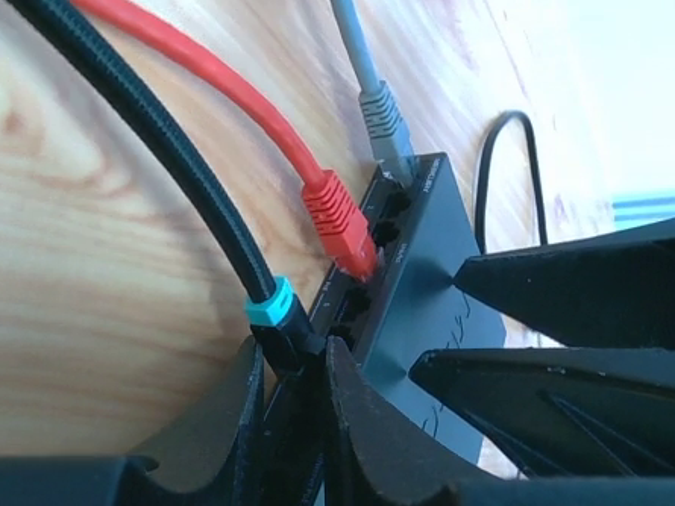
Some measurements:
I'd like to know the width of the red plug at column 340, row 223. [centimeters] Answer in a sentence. The width of the red plug at column 340, row 223 is 1.4 centimeters.
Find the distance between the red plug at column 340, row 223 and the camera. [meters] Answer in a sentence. The camera is separated from the red plug at column 340, row 223 by 0.162 meters.
